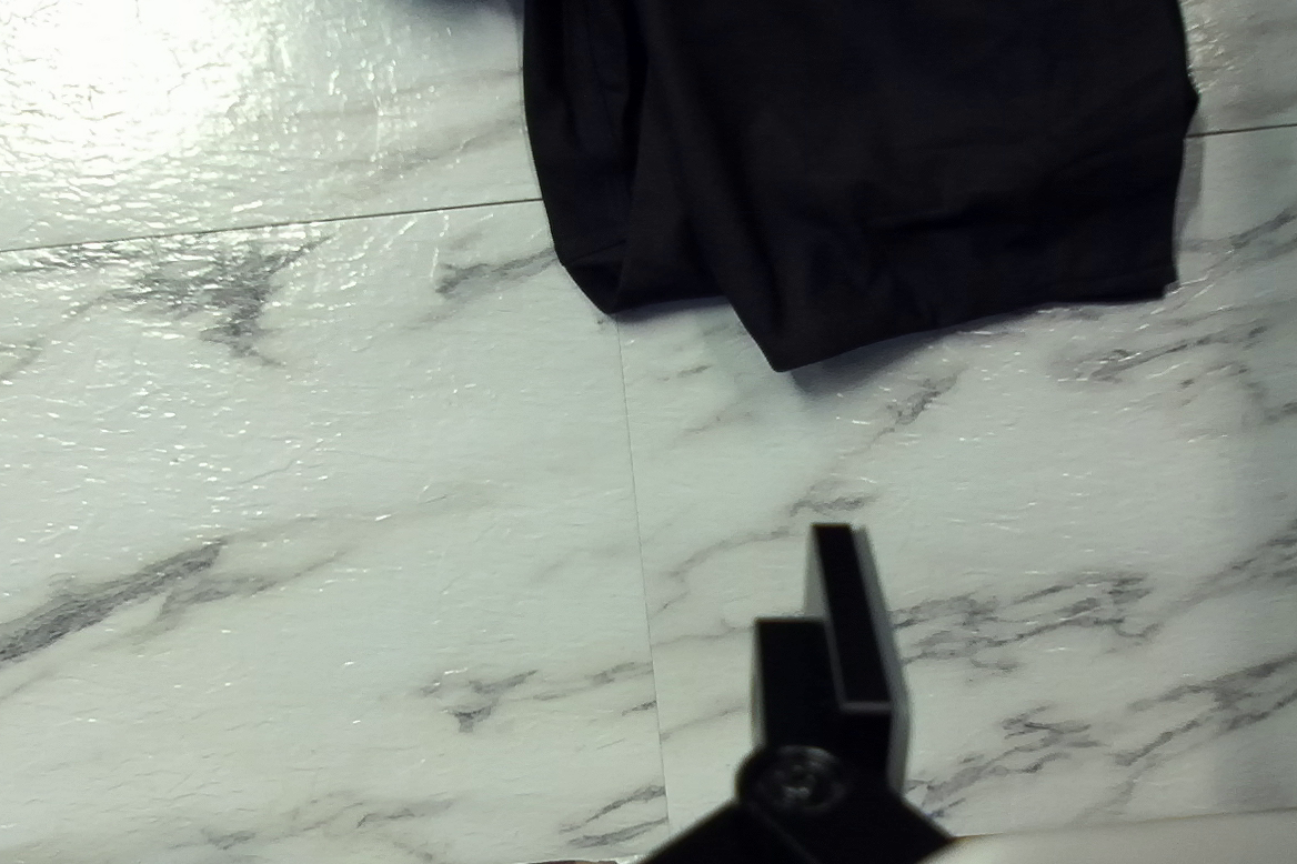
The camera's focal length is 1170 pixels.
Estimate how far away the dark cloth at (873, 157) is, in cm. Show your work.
True size: about 24.7 cm
Opposite edges: (534, 157), (1180, 157)
Size in the image = 1180 - 534 = 646 px
Depth = focal length * true size / size in the image = 1170 * 24.7 / 646 = 44.7 cm
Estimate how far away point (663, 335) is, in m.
0.463
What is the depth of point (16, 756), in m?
0.487
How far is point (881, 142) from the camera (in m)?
0.449
